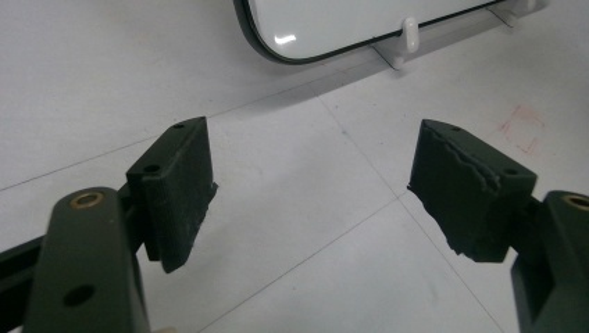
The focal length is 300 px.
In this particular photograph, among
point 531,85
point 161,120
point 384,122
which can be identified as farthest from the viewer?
point 531,85

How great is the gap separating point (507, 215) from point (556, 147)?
0.690 ft

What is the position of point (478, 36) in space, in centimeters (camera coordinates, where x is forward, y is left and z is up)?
(27.5, -16.9, 12.0)

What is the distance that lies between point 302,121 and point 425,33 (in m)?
0.157

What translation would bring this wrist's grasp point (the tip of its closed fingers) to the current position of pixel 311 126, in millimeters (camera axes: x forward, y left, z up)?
(74, -6, 19)

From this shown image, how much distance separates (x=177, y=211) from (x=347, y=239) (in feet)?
0.315

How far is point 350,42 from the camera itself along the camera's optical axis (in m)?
0.181

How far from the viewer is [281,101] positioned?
0.186 m

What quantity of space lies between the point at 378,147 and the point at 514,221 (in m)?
0.113

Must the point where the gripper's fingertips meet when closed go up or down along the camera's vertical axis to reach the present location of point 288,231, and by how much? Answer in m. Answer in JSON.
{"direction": "down", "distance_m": 0.036}

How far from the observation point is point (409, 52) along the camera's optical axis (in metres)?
0.209

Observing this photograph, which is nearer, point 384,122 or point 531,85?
point 384,122

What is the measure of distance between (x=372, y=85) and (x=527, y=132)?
0.126 meters

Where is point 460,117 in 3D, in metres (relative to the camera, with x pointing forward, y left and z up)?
(0.217, -0.120, 0.036)

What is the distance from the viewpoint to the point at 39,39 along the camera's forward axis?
0.169m

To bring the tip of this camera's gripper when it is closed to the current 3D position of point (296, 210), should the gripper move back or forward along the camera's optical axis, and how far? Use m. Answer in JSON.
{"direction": "forward", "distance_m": 0.046}

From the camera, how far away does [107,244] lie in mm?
61

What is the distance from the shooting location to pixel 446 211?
90mm

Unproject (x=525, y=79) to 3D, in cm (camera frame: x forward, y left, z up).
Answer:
(26.0, -20.1, 7.6)

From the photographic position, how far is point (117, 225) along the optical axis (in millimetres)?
66

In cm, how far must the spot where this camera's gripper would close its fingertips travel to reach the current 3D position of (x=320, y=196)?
5.8

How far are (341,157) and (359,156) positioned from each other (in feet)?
0.039

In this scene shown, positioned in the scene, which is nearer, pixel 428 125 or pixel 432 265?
pixel 428 125

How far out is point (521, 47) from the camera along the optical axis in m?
0.284

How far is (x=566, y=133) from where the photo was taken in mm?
237

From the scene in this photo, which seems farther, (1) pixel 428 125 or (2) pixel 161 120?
(2) pixel 161 120

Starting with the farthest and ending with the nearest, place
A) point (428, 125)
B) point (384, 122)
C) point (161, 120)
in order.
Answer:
point (384, 122) → point (161, 120) → point (428, 125)
